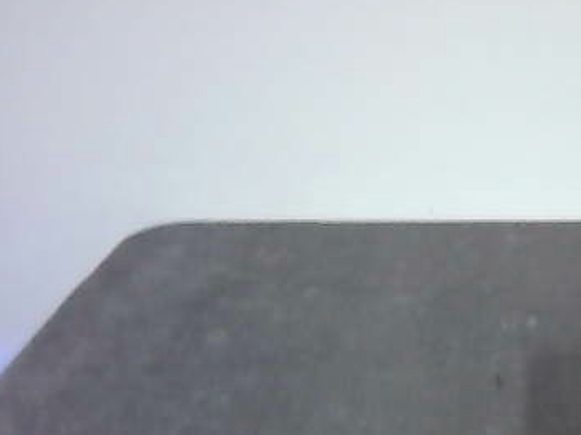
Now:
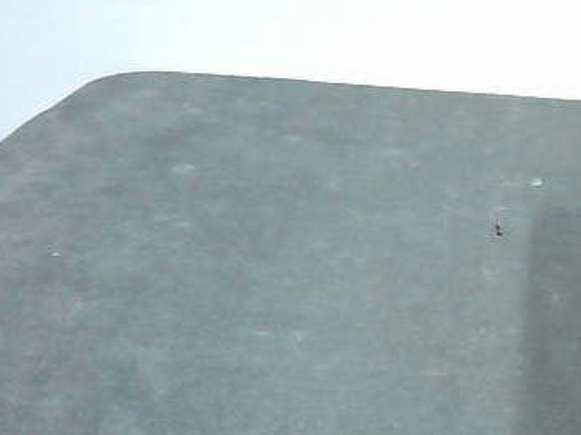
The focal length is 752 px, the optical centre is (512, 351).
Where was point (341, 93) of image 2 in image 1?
[350, 234]
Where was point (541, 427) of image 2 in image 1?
out of view
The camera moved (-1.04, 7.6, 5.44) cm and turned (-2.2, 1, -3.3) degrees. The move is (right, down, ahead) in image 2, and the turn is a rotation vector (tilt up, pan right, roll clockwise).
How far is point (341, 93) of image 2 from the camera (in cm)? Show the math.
Match in image 1: (350, 234)
Lens distortion: small
Corrected for the turn = (350, 234) rotated by (2.2, -1, 3.3) degrees = (343, 194)
Shift in y = 194 - 93 = 101 px
Pixels from centre = 194 - 351 = -157 px
Depth = (focal length * move down - pixels from centre * move ahead) / shift = (752 * 7.6 - (-157) * 5.44) / 101 = (5715.2 - (-854.08)) / 101 = 6569.28 / 101 = 65.0 cm
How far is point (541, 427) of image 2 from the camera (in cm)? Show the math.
Match in image 1: out of view, so can't triangulate
Estimated depth: about 31.9 cm
